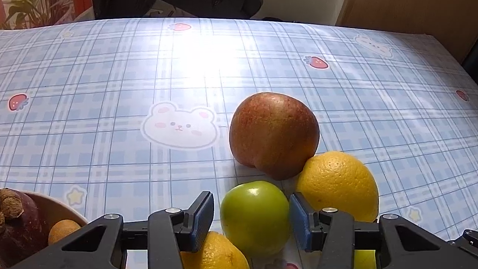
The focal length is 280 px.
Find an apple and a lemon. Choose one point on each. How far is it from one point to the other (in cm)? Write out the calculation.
Apple: at (273, 130), depth ≈ 18.0 cm
Lemon: at (333, 179), depth ≈ 16.5 cm
Difference across the image ≈ 4.7 cm
Depth difference = 18.0 − 16.5 = 1.5 cm
Total distance = √(difference across the image² + depth difference²) = √(4.7² + 1.5²) = 4.9 cm
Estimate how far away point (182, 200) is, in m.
0.19
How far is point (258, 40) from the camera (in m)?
0.34
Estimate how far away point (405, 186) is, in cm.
23.3
